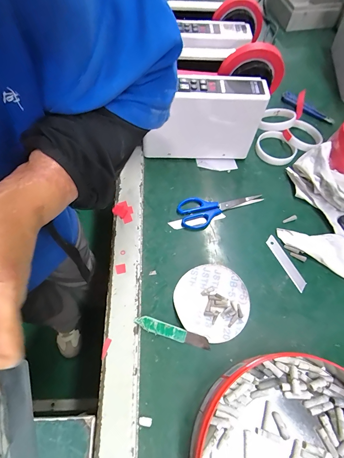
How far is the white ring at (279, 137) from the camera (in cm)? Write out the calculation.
Opposite edges: (255, 149), (297, 149)
Actual size across the line of sight: about 9.1 cm
Size in the image = 297 - 255 = 42 px
Focal length: about 270 px
Depth = focal length * actual size / size in the image = 270 * 9.1 / 42 = 58.5 cm
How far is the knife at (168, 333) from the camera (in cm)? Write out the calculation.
Opposite edges: (135, 319), (210, 346)
Actual size across the line of sight: about 11.7 cm
Size in the image = sqrt((210 - 135)^2 + (346 - 319)^2) = 80 px
Depth = focal length * actual size / size in the image = 270 * 11.7 / 80 = 39.5 cm
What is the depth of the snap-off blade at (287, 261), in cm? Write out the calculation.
Opposite edges: (268, 238), (304, 289)
Actual size across the line of sight: about 10.6 cm
Size in the image = sqrt((304 - 268)^2 + (289 - 238)^2) = 62 px
Depth = focal length * actual size / size in the image = 270 * 10.6 / 62 = 46.2 cm
